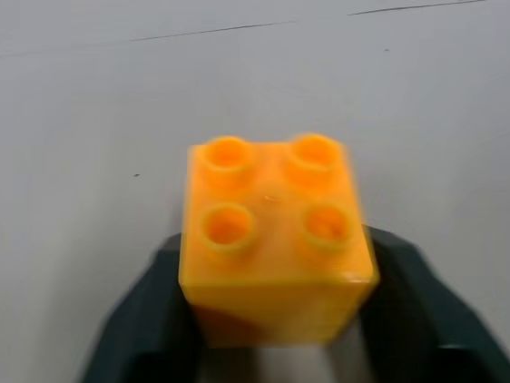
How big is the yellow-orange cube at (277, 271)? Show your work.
Actual size ≈ 4.7 cm
Edges: (273, 143), (280, 345)
Apparent size = √((280 - 273)² + (345 - 143)²) = 202 px
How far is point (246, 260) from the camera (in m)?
0.066
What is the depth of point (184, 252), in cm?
6.8
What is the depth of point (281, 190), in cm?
7.5
